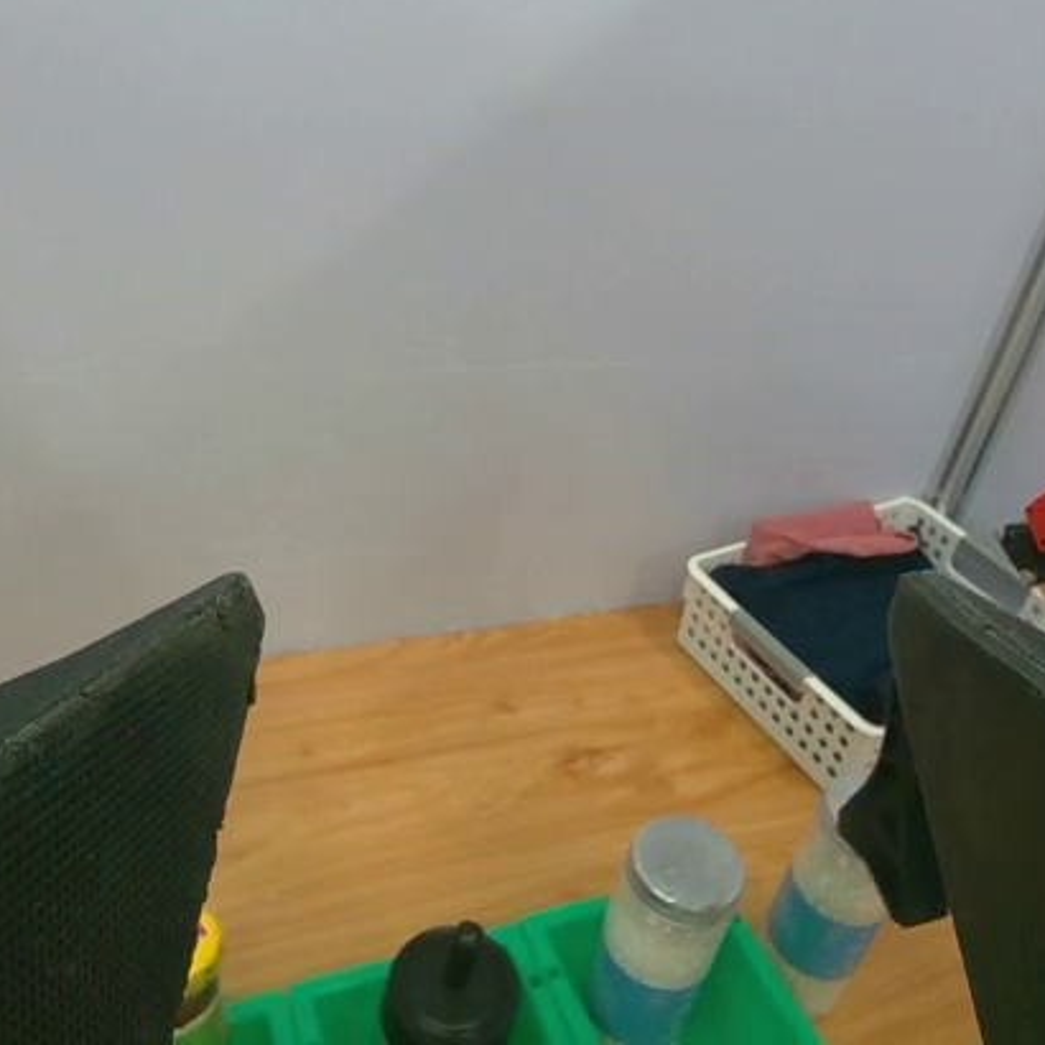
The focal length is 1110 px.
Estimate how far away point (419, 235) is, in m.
0.681
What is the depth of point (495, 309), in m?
0.733
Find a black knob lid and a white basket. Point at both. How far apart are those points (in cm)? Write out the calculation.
Black knob lid: pixel (452, 1000), depth ≈ 48.8 cm
White basket: pixel (811, 725), depth ≈ 79.4 cm
Difference in the image plane ≈ 22.6 cm
Depth difference = 79.4 − 48.8 = 30.6 cm
Total distance = √(difference in the image plane² + depth difference²) = √(22.6² + 30.6²) = 38.0 cm
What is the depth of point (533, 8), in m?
0.634
